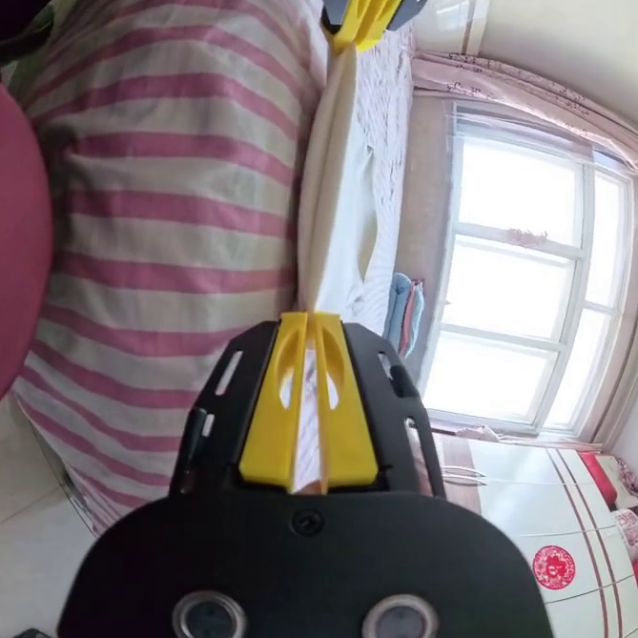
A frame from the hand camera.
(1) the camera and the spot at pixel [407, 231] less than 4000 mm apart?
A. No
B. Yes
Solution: B. Yes
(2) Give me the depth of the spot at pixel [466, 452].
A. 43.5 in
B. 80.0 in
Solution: B. 80.0 in
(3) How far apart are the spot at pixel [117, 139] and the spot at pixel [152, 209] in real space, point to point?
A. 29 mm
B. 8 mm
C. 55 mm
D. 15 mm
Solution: C. 55 mm
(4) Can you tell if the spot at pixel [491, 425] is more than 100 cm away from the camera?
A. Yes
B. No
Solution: A. Yes
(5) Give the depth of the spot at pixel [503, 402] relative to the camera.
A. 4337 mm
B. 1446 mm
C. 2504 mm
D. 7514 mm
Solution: C. 2504 mm
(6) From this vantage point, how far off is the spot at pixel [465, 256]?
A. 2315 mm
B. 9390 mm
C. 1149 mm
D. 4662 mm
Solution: A. 2315 mm
